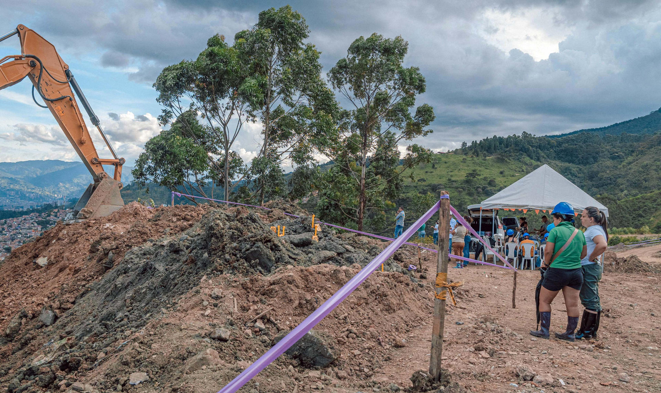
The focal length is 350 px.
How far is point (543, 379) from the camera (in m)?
2.809
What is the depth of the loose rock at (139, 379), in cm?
282.2
